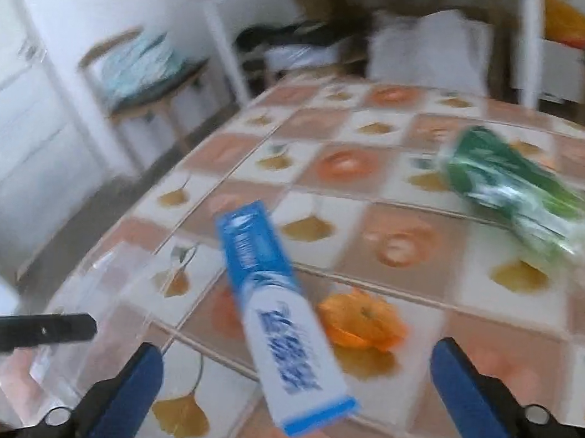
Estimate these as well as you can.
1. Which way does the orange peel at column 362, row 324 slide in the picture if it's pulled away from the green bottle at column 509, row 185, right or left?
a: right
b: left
b
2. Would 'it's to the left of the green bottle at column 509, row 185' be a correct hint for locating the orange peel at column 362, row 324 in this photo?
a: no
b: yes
b
